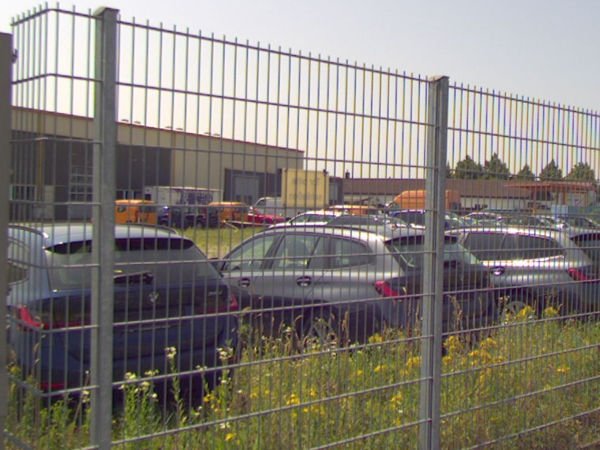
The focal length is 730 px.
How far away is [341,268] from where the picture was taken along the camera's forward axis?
312 centimetres

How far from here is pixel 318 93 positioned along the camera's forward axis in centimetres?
302

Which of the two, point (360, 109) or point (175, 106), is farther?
point (360, 109)

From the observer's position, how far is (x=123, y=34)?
8.22 feet

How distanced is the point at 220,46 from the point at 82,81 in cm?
55

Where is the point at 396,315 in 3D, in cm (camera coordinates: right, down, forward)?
(86, 78, 644)

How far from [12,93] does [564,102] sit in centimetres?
298

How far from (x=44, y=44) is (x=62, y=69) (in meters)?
0.18

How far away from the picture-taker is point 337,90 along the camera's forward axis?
309 centimetres

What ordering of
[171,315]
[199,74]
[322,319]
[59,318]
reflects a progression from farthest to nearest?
[322,319] → [171,315] → [59,318] → [199,74]

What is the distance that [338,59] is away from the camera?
3.11 metres

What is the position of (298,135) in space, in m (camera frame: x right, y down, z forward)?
(0.00, -0.34, 2.91)

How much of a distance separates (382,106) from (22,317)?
116 inches

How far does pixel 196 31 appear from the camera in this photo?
2.70m

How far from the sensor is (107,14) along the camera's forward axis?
94.2 inches

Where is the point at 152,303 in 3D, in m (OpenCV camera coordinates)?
(-0.99, 0.51, 5.01)

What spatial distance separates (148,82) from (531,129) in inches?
93.4

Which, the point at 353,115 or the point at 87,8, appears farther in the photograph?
the point at 353,115

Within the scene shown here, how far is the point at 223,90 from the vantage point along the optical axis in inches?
108

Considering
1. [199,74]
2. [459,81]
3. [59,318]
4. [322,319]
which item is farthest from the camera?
[322,319]

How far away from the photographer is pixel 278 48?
9.43 feet

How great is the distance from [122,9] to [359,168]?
1.21m

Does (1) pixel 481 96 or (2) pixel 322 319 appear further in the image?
(2) pixel 322 319
